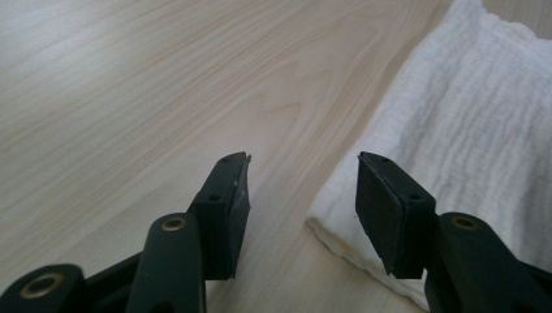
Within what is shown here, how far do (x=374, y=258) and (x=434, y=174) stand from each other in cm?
7.0

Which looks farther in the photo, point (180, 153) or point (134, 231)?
point (180, 153)

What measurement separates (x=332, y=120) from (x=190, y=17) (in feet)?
0.406

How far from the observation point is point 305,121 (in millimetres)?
170

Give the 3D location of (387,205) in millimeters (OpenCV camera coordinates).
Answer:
(31, 13, 78)

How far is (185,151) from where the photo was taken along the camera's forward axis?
0.145m

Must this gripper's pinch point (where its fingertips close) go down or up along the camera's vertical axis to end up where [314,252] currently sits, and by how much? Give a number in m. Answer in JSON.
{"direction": "down", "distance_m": 0.037}

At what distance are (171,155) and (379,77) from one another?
0.503ft

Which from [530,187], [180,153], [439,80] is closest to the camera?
[180,153]

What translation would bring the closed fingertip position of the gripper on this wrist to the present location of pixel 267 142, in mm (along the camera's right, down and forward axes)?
(-14, -15, 44)

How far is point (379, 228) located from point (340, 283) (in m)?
0.057

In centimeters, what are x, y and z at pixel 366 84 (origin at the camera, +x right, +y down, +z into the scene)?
(6.3, -5.1, 19.8)

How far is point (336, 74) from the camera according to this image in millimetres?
196

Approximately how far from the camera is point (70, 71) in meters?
0.157

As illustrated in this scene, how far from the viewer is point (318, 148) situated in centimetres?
16.2

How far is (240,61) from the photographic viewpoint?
18.5 cm

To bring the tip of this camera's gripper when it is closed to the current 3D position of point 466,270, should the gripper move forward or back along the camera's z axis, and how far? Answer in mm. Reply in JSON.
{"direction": "back", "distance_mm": 59}

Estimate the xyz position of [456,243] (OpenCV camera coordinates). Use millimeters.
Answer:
(39, 19, 61)

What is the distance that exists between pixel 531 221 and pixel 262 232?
0.507 feet

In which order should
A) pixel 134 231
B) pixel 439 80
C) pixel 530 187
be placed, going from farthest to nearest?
pixel 439 80 > pixel 530 187 > pixel 134 231

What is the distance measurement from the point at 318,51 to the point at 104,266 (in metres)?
0.182

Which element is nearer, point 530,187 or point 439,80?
point 530,187

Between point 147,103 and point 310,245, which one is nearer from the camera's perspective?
point 310,245

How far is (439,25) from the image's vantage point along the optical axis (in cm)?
24.2

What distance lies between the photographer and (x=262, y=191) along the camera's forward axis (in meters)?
0.143

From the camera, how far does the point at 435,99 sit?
190mm

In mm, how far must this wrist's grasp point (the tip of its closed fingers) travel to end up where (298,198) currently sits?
34
